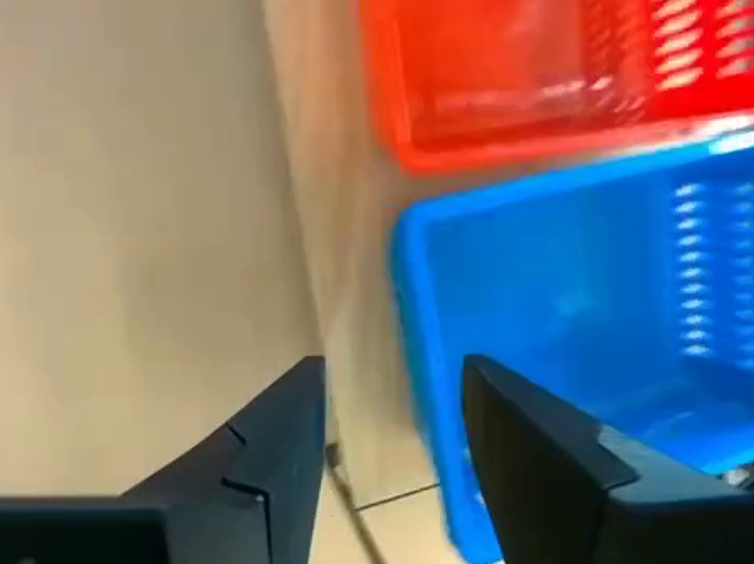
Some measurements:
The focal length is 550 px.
From the gripper's fingertips, is the blue basket @ x=625, y=272 at most 15cm away in a straight line? (Y/N) N
Say the robot moves its gripper 10cm forward in the direction it's pointing. Would the fingertips end up short of where they'd be level with the red basket @ x=521, y=76? (Y/N) Y
To be placed on the blue basket @ x=625, y=272, does the red basket @ x=521, y=76 have to go down or up in the frame? Down
